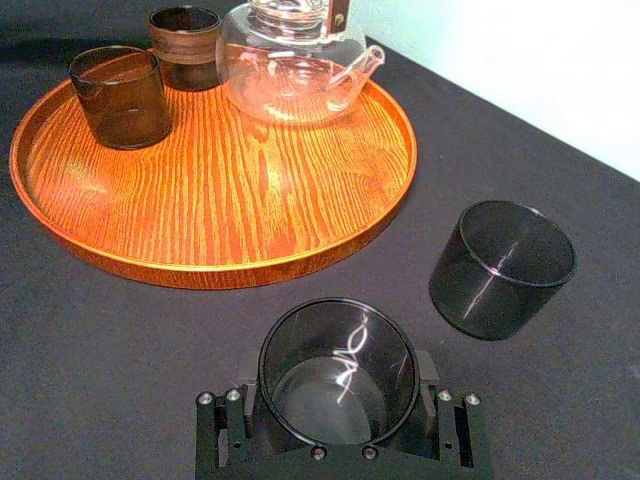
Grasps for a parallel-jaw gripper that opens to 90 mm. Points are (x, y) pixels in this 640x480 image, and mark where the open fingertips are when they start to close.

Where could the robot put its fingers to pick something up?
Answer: [[432, 234], [565, 313]]

